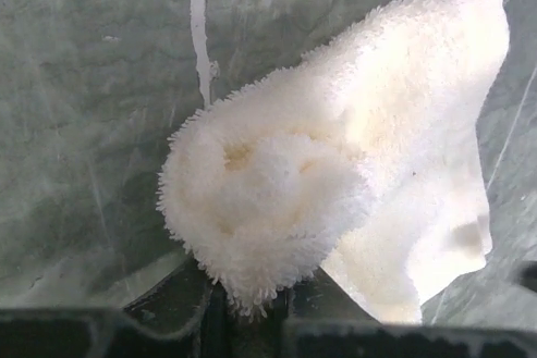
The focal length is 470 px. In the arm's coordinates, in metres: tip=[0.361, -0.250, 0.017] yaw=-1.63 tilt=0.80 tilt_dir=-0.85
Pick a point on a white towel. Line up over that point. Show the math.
White towel: at (320, 176)
Spot straight below the gripper: (239, 213)
Error right in the picture ~ -0.003 m
Error up in the picture ~ 0.028 m
Picture right, in the arm's axes = (cos(yaw), sin(yaw)) = (cos(-1.63), sin(-1.63)) = (-0.059, -0.998)
Picture up, in the arm's axes = (-sin(yaw), cos(yaw)) = (0.998, -0.059)
Move = error right * picture right + error up * picture up = -0.003 * (-0.059, -0.998) + 0.028 * (0.998, -0.059) = (0.028, 0.001) m
New position = tip + move = (0.361, -0.250) + (0.028, 0.001) = (0.389, -0.249) m
Length of the move = sqrt(0.028**2 + 0.001**2) = 0.028 m
Already lined up (within 0.02 m)? 0.028 >= 0.02, so no
